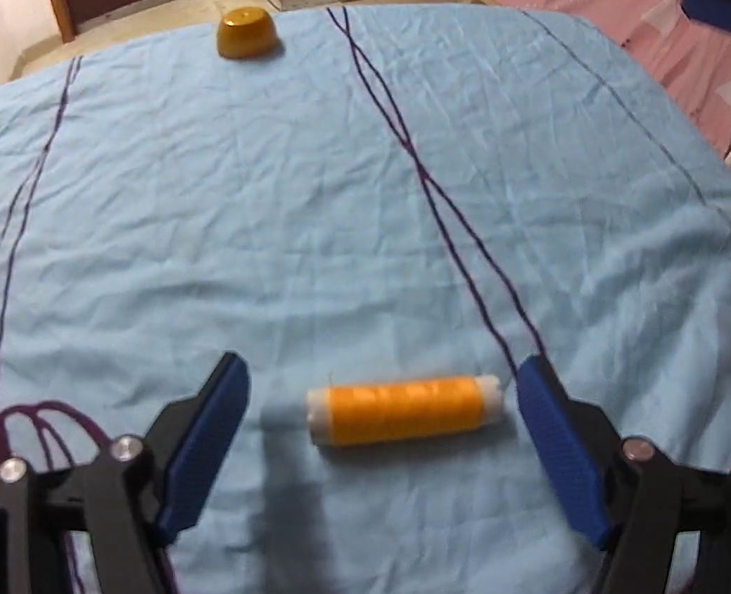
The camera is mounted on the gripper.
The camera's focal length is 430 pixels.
Tell me the distance from the viewpoint to the tabletop seen at column 236, row 207. [mm]
Answer: I'd say 174 mm.
Estimate how far from the lens the spot at column 658, row 364 is. [mm]
Answer: Its depth is about 141 mm.
How far does the spot at column 463, row 48 sit from the tabletop seen at column 236, row 207? [mm]
Answer: Roughly 193 mm.
How far is the spot at column 658, row 364 to the spot at column 338, row 30? [mm]
Answer: They're about 275 mm apart.
Report the point-to-point distance between the spot at column 299, row 402 and the spot at column 266, row 137. [mm]
Answer: They're about 131 mm apart.
Work out which of the spot at column 494, row 575 and the spot at column 463, row 48 is closer to the camera.
Answer: That's the spot at column 494, row 575.
